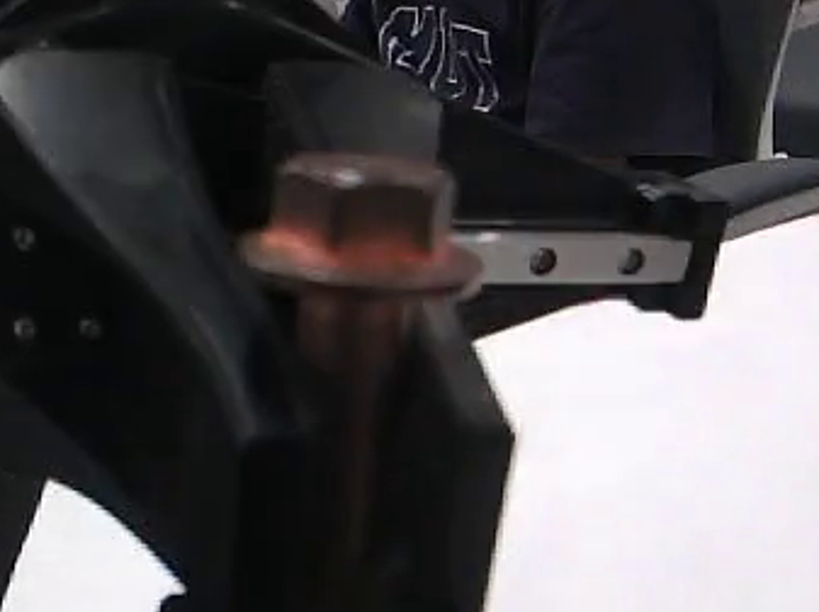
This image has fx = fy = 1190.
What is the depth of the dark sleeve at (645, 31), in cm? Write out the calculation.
True span ≈ 13.0 cm
Endpoints: (535, 31), (715, 31)
Apparent span = 715 - 535 = 180 px
Distance from the camera = focal length * true span / apparent span = 1190 * 13.0 / 180 = 85.9 cm
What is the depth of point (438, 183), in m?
0.092
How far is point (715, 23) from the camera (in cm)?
89.1
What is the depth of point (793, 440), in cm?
46.7
